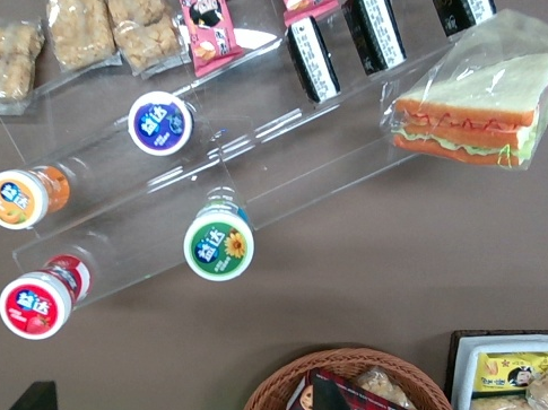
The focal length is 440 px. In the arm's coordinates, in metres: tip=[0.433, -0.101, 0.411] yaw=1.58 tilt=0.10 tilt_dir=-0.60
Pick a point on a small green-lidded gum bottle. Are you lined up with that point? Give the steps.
Small green-lidded gum bottle: at (220, 245)
Spot straight below the gripper: (218, 252)
Gap right in the picture ≈ 0.002 m
Gap up in the picture ≈ 0.006 m
Picture right, in the arm's axes = (cos(yaw), sin(yaw)) = (cos(1.58), sin(1.58)) = (-0.009, 1.000)
Picture up, in the arm's axes = (-sin(yaw), cos(yaw)) = (-1.000, -0.009)
Move = gap right · picture right + gap up · picture up = 0.002 · (-0.009, 1.000) + 0.006 · (-1.000, -0.009) = (-0.006, 0.002) m
Goal = tip + move = (0.433, -0.101) + (-0.006, 0.002) = (0.427, -0.099) m
Length of the move = √((-0.006)² + 0.002²) = 0.006 m
Lined up (within 0.02 m)? 0.006 < 0.02, so yes
